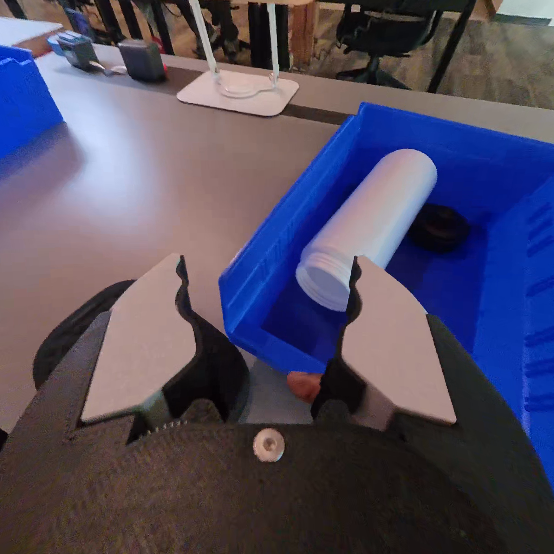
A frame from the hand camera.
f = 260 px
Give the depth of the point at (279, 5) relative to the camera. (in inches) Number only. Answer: 60.6
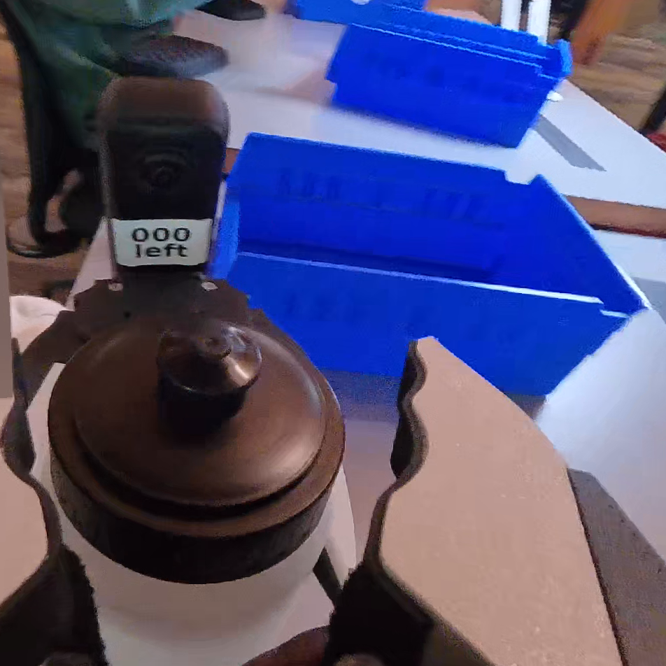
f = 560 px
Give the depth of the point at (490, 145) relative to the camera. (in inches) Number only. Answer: 33.3
